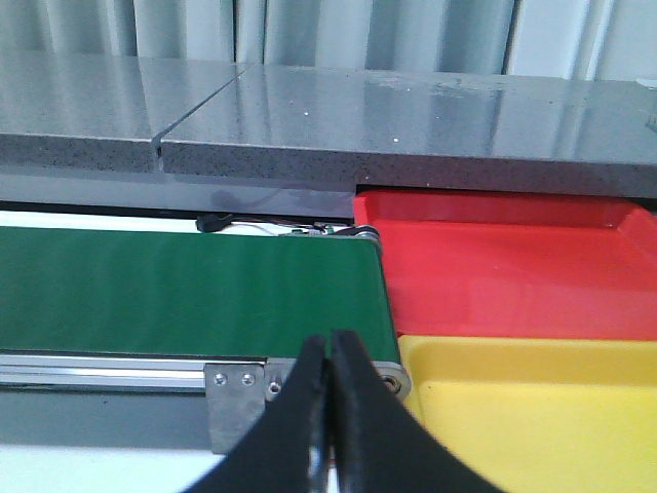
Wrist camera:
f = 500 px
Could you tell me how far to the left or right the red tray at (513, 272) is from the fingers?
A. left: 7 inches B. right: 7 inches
B
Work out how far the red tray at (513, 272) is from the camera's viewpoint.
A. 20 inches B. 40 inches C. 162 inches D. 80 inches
A
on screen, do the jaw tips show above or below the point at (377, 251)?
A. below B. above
A
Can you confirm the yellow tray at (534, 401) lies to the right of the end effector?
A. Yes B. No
A
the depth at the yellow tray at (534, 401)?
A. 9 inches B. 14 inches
B
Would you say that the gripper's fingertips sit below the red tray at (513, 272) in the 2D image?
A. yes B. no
A
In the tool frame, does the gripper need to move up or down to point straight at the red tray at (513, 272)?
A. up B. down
B
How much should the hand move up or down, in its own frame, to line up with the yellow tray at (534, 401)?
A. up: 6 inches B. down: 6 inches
B
